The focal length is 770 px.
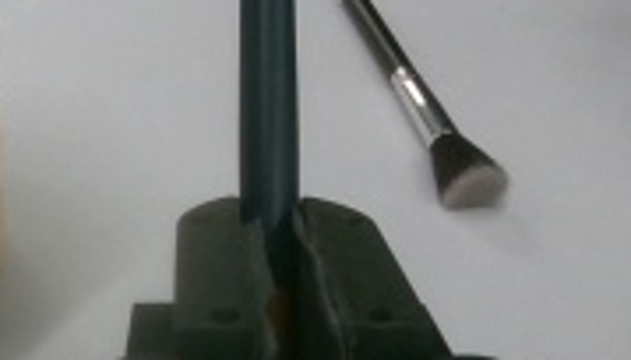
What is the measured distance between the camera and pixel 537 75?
39.3cm

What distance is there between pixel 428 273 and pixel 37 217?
13.8 cm

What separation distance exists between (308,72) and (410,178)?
72mm

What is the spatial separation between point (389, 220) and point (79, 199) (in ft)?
0.38

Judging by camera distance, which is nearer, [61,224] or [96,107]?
[61,224]

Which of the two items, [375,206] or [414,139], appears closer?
[375,206]

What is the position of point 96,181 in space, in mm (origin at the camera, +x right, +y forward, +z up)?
(-79, 268, -1)

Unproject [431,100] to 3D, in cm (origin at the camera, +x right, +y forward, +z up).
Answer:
(4.8, 33.7, 3.3)

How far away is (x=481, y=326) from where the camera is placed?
267mm

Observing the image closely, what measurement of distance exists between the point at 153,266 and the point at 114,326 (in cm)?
2.8

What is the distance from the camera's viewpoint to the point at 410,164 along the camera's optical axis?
320 mm

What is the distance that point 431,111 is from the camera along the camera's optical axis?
1.087 ft

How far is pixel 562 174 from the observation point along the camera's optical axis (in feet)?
1.11

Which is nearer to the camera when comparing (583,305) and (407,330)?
(407,330)

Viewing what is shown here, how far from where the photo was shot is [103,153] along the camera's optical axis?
279 millimetres

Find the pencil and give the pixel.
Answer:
(266,19)

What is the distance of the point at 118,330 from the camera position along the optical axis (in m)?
0.23

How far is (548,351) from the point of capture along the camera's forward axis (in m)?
0.27
